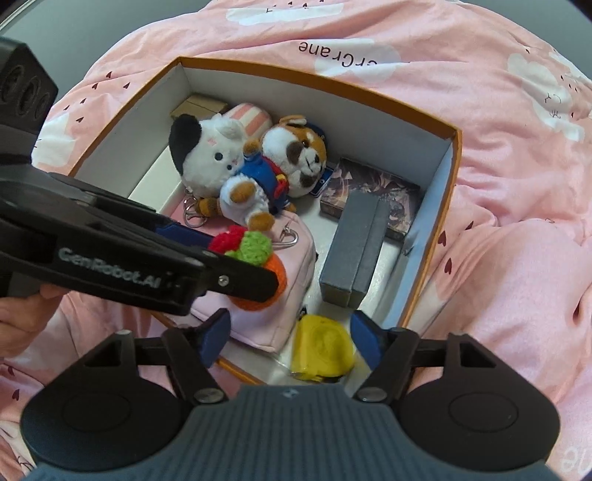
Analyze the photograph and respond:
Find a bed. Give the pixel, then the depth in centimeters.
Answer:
(518,155), 25.3 centimeters

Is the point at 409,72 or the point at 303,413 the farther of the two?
the point at 409,72

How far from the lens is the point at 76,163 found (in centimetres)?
19.9

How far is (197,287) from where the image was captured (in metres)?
0.092

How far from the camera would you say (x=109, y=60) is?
36.2 cm

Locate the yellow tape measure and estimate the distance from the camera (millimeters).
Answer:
[322,348], 206 millimeters

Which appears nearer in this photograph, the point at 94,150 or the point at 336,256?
the point at 336,256

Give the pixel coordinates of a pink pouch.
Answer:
[292,281]

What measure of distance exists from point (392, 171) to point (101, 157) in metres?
0.298

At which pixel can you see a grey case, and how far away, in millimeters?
[355, 248], 187 millimeters

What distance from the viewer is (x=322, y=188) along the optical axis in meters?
0.281

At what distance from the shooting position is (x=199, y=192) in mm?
245

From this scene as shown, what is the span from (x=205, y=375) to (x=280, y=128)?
218 millimetres

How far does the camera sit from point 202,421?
4.6 centimetres

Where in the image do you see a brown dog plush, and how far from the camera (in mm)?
[296, 155], 230 mm

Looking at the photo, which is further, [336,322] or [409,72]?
[409,72]

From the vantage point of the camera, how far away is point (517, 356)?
0.124 m

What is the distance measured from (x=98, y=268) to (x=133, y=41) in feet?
1.873

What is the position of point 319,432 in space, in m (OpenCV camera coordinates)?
(0.005, 0.034, 0.044)

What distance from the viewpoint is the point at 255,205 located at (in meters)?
0.217

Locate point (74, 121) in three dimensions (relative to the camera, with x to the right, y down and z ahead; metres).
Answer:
(-0.324, -0.190, 0.287)

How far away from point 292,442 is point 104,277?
69 millimetres

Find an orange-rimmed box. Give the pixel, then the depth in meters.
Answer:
(425, 179), 0.241 meters
